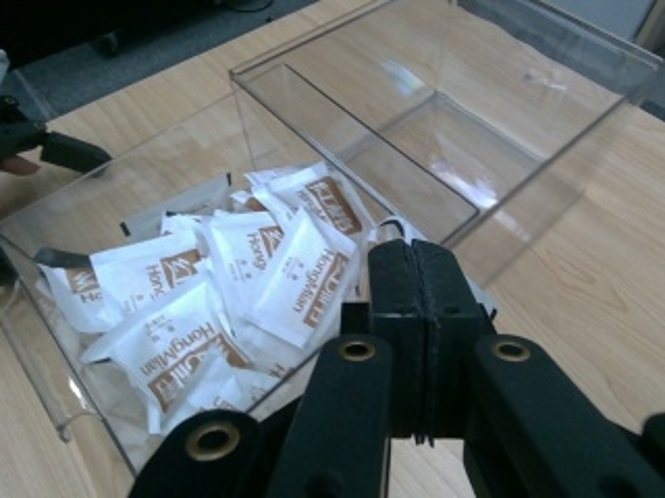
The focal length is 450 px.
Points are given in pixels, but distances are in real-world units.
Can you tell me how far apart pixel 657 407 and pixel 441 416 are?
238 millimetres

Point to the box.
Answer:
(510, 187)

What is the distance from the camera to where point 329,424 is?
0.187 ft

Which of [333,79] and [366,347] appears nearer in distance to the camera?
[366,347]

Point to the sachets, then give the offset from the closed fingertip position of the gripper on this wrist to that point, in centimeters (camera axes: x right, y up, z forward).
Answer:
(210, 289), offset (-7.3, -1.2, 10.2)

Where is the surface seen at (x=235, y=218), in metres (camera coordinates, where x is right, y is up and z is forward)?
(-0.051, 0.016, 0.247)

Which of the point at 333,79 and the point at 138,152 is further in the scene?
the point at 333,79

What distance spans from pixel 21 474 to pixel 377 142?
0.251 meters

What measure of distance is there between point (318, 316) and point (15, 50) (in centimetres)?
126.0

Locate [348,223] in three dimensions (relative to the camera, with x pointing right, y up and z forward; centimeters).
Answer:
(1.0, 1.5, 25.9)

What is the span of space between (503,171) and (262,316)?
225 millimetres

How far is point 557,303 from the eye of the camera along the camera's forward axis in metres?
0.279

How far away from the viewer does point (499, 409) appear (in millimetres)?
61

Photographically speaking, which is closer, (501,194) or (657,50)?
(501,194)

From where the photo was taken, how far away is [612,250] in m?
0.298

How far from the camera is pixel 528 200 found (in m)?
0.219

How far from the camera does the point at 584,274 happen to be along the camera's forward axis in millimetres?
289

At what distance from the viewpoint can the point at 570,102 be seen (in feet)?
0.981

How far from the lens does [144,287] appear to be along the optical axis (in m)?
0.226
